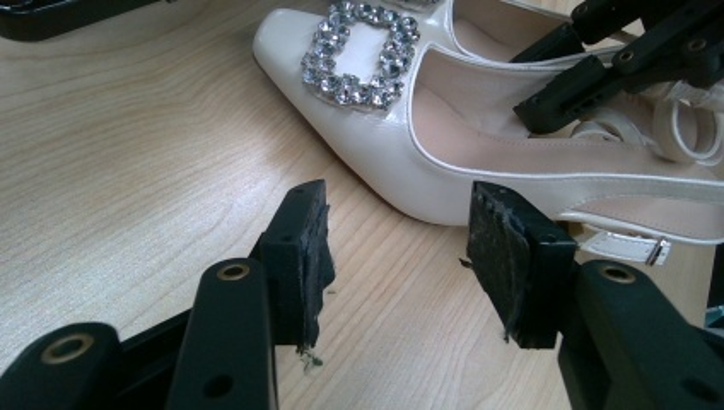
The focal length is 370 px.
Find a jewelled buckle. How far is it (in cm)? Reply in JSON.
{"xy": [340, 89], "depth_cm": 14.5}
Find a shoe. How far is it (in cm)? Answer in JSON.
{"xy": [446, 139], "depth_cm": 19.5}
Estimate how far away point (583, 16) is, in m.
0.189
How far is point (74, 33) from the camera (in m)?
0.149
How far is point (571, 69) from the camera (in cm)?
16.8
